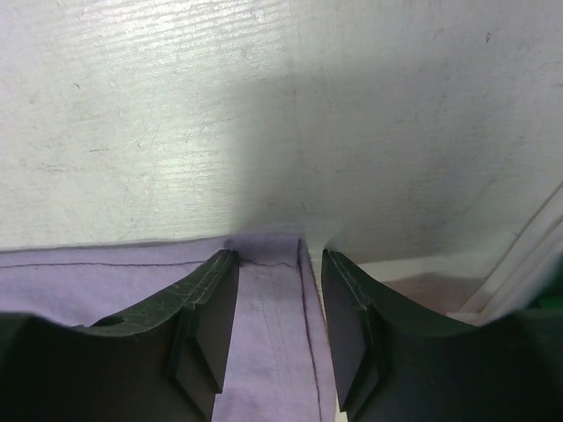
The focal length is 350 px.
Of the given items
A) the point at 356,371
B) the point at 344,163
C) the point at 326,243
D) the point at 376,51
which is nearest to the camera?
the point at 356,371

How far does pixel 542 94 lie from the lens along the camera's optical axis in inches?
4.25

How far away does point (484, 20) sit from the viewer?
9.9cm

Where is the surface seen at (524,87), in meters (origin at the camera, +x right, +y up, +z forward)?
(0.077, 0.038, 0.107)

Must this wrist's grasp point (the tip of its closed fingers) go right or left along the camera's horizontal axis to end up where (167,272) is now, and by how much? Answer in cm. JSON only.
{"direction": "left", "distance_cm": 5.0}

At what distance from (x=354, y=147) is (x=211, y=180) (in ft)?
0.181

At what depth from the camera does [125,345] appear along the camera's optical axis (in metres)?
0.043

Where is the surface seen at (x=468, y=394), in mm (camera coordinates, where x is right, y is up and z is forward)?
(22, -22, 40)

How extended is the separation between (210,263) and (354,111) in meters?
0.072

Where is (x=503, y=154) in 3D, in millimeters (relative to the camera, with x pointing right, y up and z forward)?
(78, 19, 119)

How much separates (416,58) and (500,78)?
0.089ft

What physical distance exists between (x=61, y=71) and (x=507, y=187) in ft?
0.534

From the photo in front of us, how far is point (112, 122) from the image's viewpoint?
0.409 ft

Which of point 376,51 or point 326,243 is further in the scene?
point 326,243

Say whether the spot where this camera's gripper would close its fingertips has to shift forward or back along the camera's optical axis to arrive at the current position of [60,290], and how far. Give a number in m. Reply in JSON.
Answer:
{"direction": "forward", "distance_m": 0.028}

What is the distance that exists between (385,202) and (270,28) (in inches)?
2.92

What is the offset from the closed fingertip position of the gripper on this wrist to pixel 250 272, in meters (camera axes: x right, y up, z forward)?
(-0.011, -0.010, 0.009)

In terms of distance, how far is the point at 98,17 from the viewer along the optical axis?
0.106m

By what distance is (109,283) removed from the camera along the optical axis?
17.1cm

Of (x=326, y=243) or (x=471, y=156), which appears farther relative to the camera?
(x=326, y=243)

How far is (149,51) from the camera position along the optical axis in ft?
0.362

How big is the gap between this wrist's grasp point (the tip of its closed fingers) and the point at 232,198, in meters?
0.030

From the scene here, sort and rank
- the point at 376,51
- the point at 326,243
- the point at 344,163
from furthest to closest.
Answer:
1. the point at 326,243
2. the point at 344,163
3. the point at 376,51

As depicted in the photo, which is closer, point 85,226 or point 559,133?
point 559,133

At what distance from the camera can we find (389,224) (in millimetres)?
139

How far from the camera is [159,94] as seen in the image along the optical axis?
0.386ft
